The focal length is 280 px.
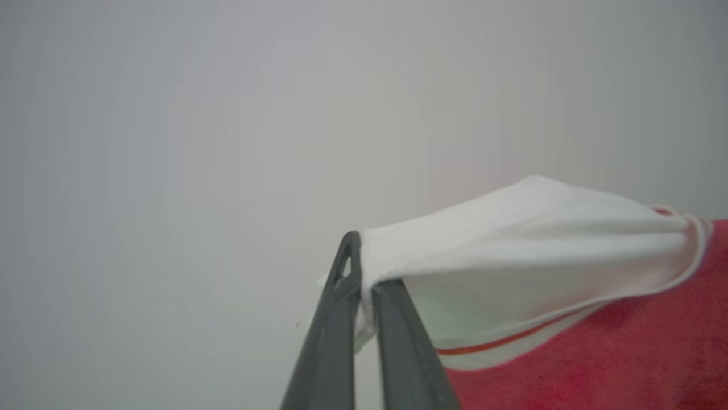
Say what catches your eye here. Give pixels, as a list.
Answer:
- white sleeve (523, 245)
- plain pale wall (228, 142)

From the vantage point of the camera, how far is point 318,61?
0.34 meters
